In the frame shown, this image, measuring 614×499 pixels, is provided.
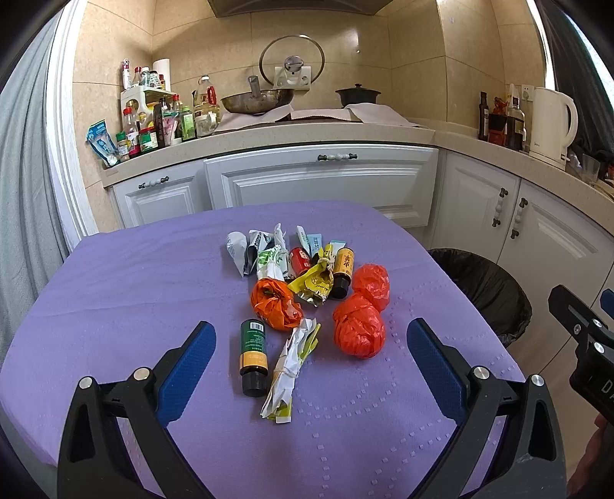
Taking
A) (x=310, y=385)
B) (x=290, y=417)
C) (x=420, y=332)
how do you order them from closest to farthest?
1. (x=420, y=332)
2. (x=290, y=417)
3. (x=310, y=385)

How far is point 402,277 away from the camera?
0.28 metres

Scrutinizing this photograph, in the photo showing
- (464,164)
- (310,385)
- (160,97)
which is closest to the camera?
(310,385)

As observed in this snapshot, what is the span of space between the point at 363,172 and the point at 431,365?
2.308 ft

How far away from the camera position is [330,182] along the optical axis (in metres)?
0.70

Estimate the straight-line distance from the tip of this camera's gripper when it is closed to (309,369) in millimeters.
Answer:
79

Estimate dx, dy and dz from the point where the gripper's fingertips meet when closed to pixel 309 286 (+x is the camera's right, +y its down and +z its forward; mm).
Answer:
(0, -5, 112)

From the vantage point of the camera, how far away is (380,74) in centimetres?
98.8

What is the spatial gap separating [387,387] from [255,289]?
149mm

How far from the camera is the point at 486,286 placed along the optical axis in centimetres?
41.1

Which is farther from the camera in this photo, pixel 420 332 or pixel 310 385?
pixel 310 385

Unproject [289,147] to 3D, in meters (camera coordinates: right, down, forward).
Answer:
(-0.061, -0.320, 0.628)

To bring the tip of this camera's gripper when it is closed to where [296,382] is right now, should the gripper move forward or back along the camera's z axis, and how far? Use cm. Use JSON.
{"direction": "forward", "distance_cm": 4.2}

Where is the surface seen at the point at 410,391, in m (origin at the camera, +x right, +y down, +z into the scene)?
(0.080, 0.107, 0.154)

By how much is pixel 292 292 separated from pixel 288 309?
0.090 ft

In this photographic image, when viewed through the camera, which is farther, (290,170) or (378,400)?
(290,170)

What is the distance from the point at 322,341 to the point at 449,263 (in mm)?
412

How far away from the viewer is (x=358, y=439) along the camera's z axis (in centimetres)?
12.8

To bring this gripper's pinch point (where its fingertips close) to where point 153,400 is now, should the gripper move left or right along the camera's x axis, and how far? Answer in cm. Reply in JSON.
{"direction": "left", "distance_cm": 5.4}

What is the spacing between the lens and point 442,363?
0.07 m

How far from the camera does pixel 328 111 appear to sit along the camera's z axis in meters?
0.69

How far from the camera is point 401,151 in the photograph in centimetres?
67.4

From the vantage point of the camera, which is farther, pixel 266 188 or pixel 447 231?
pixel 447 231

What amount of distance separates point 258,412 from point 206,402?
0.151ft

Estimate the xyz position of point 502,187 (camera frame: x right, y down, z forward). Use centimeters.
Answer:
(52.0, -19.2, 46.0)

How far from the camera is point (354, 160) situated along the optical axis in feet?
2.20

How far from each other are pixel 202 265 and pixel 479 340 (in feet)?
1.20
